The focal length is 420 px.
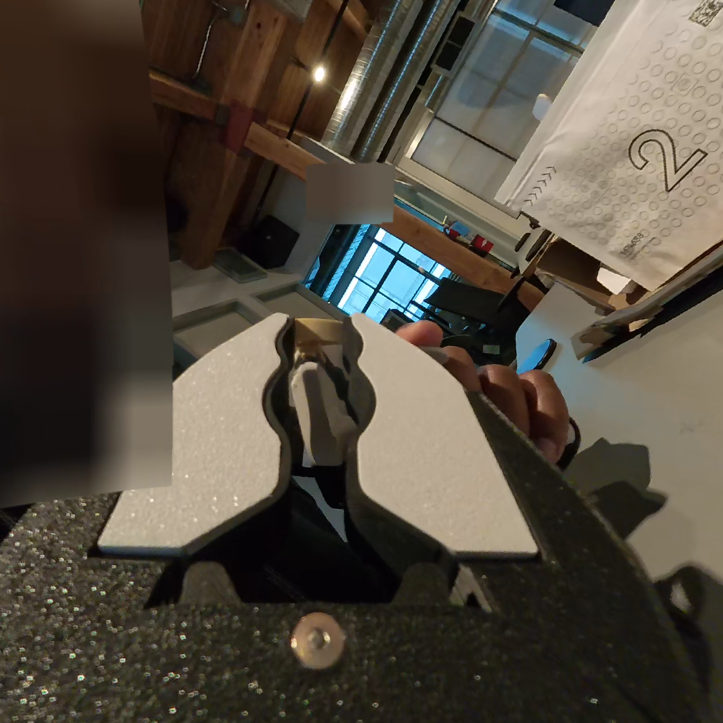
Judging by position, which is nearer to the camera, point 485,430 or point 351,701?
point 351,701

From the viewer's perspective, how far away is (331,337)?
14.7cm

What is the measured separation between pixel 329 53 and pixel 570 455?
5.005 m

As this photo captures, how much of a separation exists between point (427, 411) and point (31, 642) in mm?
73

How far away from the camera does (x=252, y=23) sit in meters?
2.841

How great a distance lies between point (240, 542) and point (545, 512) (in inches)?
1.97

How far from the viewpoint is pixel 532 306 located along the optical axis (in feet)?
8.964

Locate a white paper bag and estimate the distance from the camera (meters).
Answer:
[664, 118], 0.279 meters

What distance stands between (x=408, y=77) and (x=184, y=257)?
3.356 m

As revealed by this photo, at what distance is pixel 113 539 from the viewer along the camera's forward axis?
0.061 metres

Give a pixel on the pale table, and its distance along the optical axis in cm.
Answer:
(686,418), 22.6 cm

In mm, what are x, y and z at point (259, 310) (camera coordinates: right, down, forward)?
(-923, -457, 3630)

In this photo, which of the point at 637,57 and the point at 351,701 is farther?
the point at 637,57

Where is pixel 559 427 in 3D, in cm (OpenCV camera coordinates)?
(8.9, 3.0, 20.7)

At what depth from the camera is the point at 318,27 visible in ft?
12.375

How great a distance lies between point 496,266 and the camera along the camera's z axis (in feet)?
9.659

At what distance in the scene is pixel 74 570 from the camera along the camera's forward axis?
5.7 centimetres

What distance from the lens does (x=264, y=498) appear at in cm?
7.0
